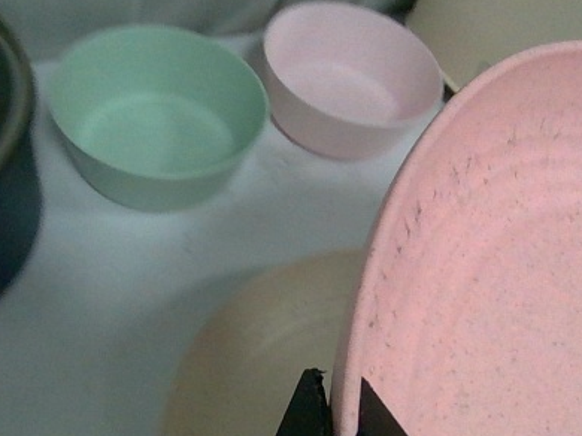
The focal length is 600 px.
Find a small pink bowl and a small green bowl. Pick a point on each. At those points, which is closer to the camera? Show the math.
Small pink bowl: pixel (351, 79), depth ≈ 43.6 cm
Small green bowl: pixel (158, 114), depth ≈ 37.0 cm
Comparison: 37.0 < 43.6
Closer: small green bowl
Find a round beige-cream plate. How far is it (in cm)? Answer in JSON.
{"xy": [252, 406], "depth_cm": 26.8}
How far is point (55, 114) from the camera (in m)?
0.299
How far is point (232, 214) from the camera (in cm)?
34.6
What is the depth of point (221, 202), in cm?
34.9
